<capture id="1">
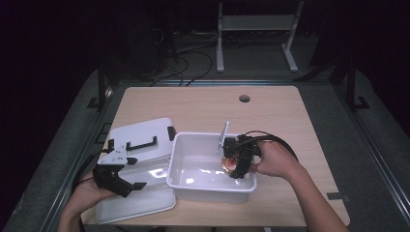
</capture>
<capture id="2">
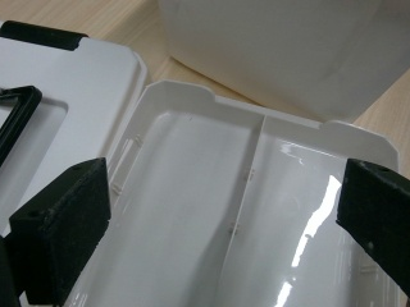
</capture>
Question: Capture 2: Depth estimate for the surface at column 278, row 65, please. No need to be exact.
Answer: 175 mm

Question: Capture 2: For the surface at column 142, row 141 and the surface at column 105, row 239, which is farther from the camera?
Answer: the surface at column 142, row 141

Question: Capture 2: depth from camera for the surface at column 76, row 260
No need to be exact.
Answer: 75 mm

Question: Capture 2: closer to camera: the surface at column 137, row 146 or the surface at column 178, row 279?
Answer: the surface at column 178, row 279

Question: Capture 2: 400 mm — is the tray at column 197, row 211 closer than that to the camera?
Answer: yes

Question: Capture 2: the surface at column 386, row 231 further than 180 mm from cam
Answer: no

